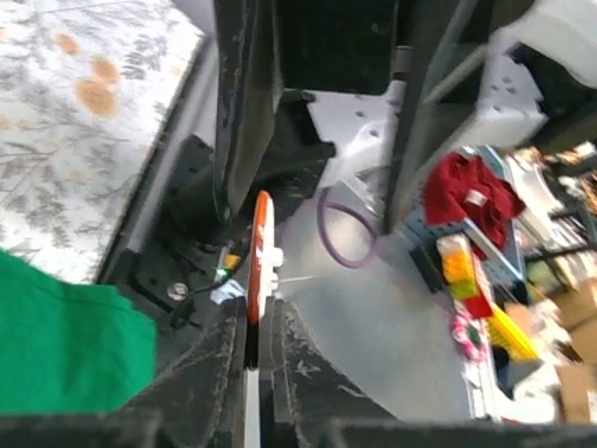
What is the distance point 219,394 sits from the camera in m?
0.083

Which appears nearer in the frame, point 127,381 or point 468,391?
point 127,381

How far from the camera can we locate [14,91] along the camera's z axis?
44.9 centimetres

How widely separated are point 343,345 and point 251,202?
0.241 m

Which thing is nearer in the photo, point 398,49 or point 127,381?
point 398,49

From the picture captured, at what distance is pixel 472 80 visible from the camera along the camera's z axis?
0.641ft

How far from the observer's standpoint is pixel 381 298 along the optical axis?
73.3cm

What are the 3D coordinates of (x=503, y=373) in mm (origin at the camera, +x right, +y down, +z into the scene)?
(487, 358, 1444)

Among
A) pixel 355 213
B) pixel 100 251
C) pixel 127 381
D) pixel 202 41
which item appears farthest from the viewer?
pixel 355 213

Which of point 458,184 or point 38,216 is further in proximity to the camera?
point 458,184

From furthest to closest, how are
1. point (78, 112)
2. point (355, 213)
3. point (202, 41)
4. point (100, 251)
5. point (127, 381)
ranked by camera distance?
point (355, 213) > point (202, 41) > point (78, 112) > point (100, 251) > point (127, 381)

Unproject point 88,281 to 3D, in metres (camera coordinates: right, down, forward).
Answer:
(-0.150, 0.041, 0.418)

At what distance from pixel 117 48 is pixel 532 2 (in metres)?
0.406

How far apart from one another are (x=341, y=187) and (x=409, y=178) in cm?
62.9

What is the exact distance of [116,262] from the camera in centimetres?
44.4

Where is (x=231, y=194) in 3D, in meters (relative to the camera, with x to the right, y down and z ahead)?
(-0.019, -0.008, 0.171)

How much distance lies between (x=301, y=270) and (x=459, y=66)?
45.9cm

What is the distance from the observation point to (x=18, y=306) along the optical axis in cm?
36.5

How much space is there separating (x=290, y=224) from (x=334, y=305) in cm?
10.0

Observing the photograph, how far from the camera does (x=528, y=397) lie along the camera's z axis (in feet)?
4.609

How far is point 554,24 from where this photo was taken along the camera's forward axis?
37.0cm

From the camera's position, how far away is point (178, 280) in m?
0.472

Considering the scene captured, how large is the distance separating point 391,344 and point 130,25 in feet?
1.483
